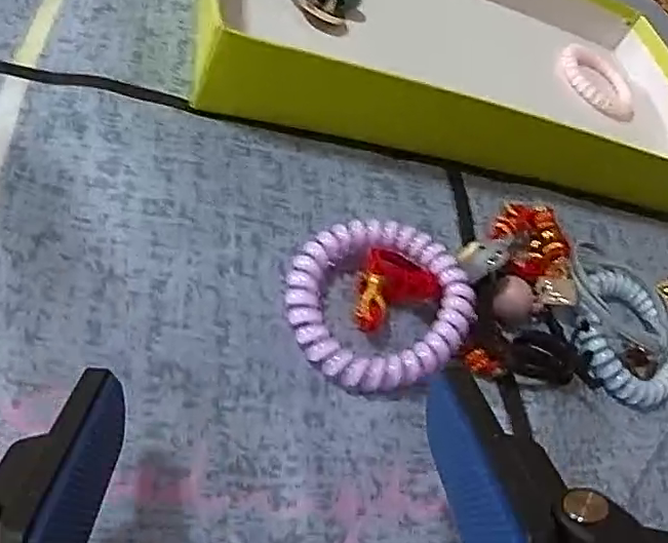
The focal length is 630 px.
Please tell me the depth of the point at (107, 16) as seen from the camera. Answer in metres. 0.206 metres
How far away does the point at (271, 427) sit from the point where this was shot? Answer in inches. 6.0 inches
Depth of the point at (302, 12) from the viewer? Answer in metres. 0.250 metres
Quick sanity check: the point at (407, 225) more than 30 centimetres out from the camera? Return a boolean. false
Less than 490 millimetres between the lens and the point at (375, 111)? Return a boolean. true
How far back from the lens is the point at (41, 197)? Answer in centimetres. 15.8 centimetres
